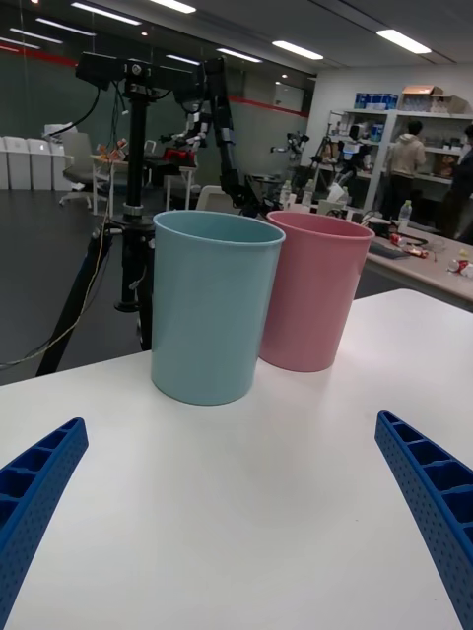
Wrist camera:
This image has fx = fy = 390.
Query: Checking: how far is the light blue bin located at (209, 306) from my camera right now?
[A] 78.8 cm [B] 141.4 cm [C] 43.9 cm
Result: C
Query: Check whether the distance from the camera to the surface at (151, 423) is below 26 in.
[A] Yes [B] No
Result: A
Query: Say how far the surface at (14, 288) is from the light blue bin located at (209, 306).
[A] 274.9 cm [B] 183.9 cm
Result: A
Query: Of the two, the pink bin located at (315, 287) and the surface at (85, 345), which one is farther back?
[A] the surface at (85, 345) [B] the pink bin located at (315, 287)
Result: A
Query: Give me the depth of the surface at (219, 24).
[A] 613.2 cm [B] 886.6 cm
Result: A
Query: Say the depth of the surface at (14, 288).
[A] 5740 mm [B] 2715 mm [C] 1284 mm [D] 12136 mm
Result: B
